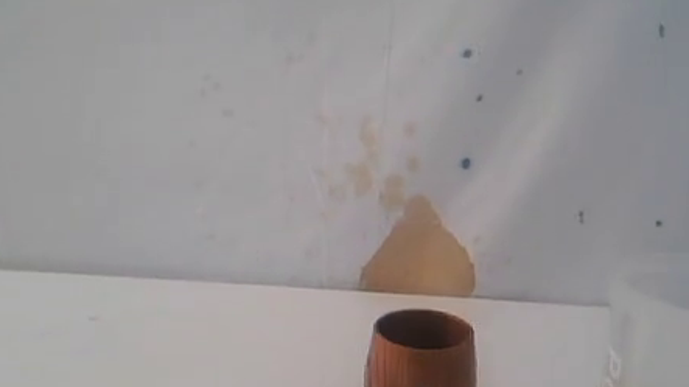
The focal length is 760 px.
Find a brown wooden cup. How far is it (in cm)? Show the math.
Location: (422, 352)
Endpoints: (367, 361), (475, 382)
Span in pixels = √((475 − 367)² + (382 − 361)²) = 110 px
Actual span ≈ 7.2 cm
Depth = focal length × actual span / span in pixels = 760 × 7.2 / 110 = 49.7 cm
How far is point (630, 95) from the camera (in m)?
0.658
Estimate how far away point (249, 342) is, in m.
0.614
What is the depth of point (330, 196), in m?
0.693
